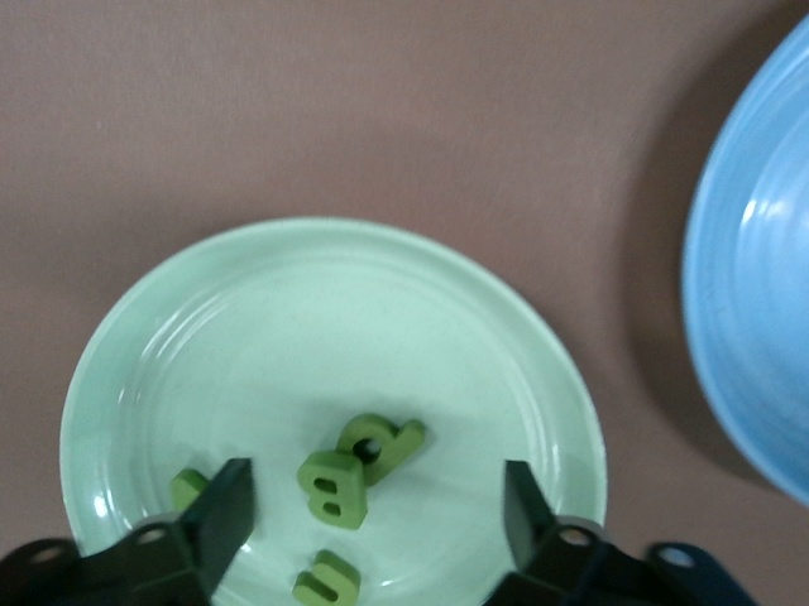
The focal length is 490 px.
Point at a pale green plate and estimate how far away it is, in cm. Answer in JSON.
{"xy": [282, 328], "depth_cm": 18.9}
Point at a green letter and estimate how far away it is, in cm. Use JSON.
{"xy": [330, 476], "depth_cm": 18.3}
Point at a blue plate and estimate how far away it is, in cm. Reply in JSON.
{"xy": [746, 270], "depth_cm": 17.1}
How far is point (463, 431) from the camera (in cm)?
19.2
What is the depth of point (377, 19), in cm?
17.0
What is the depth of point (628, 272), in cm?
18.1
